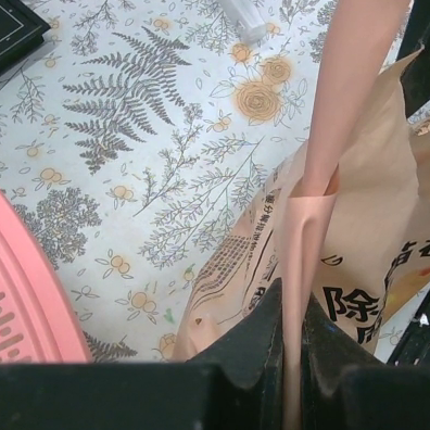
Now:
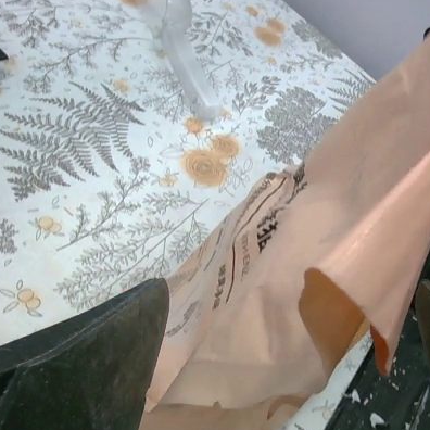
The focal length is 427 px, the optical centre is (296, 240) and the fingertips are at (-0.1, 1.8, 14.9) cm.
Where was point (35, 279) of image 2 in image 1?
[121, 246]
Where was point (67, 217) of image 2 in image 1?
[137, 182]
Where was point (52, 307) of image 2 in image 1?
[140, 269]
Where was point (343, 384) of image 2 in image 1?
[411, 311]
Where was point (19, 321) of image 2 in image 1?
[116, 285]
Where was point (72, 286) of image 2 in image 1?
[152, 247]
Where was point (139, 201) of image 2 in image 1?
[197, 153]
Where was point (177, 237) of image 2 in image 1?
[238, 184]
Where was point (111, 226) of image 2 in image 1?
[175, 184]
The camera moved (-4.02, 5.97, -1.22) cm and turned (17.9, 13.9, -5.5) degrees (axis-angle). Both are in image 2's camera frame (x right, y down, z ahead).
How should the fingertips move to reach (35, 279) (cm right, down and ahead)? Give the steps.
In image 1: (121, 246)
Lens distortion: small
Without the rotation = (121, 246) rotated by (-17.9, -13.9, 5.5) degrees = (-38, 370)
Disparity in y = 370 − 279 = 91 px
Pixels from centre = 370 − 240 = 130 px
Depth = (focal length × move down − pixels from centre × move ahead) / disparity = (427 × 5.97 − 130 × (-1.22)) / 91 = (2549.19 − (-158.6)) / 91 = 2707.79 / 91 = 29.8 cm
Right of the camera ≈ -18.5 cm
Down from the camera ≈ 2.7 cm
Offset = (right, down, depth) − fingertips = (-18.5, 2.7, 29.8) − (-0.1, 1.8, 14.9) = (-18.4, 0.9, 14.9) cm
Would the fingertips close on that exact spot? no
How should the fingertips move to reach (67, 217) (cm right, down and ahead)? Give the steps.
In image 1: (137, 182)
Lens distortion: small
Without the rotation = (137, 182) rotated by (-17.9, -13.9, 5.5) degrees = (5, 296)
Disparity in y = 296 − 217 = 79 px
Pixels from centre = 296 − 240 = 56 px
Depth = (focal length × move down − pixels from centre × move ahead) / disparity = (427 × 5.97 − 56 × (-1.22)) / 79 = (2549.19 − (-68.32)) / 79 = 2617.51 / 79 = 33.1 cm
Right of the camera ≈ -17.9 cm
Down from the camera ≈ -1.8 cm
Offset = (right, down, depth) − fingertips = (-17.9, -1.8, 33.1) − (-0.1, 1.8, 14.9) = (-17.8, -3.6, 18.2) cm
Would the fingertips close on that exact spot? no
